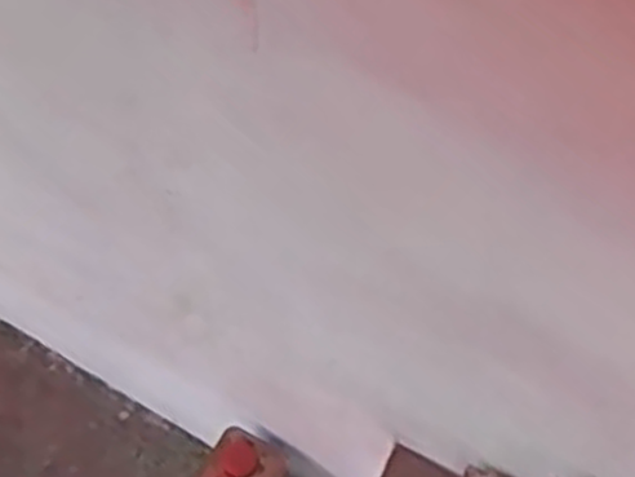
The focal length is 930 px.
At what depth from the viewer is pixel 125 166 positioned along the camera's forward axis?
0.94 meters

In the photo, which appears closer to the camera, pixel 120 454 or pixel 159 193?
pixel 159 193

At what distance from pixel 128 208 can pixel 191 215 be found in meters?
0.11

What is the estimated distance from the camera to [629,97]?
606mm

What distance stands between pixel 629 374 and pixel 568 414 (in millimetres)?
131

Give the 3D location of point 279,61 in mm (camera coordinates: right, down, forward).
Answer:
(-30, -135, 720)

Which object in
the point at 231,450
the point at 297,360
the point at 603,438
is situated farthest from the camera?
the point at 231,450

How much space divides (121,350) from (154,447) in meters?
0.23

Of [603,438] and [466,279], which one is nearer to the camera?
[466,279]

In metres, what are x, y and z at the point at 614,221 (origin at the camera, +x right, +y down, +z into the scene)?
(0.212, -0.011, 0.687)

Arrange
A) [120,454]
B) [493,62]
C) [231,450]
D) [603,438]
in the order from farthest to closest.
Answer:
[120,454] → [231,450] → [603,438] → [493,62]

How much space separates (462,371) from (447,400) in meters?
0.06

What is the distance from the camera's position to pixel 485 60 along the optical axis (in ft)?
2.06

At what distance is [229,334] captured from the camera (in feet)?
3.94

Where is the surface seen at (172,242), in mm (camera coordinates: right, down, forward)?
(-165, 4, 1054)

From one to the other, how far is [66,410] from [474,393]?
90.7 cm

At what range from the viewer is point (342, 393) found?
1.16 metres

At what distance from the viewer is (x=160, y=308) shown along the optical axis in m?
1.26

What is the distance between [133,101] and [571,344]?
452mm

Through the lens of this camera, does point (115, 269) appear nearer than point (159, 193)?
No

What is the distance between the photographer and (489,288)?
0.83 metres

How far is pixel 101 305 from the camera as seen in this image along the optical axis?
4.457ft

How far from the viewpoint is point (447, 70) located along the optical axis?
0.64m
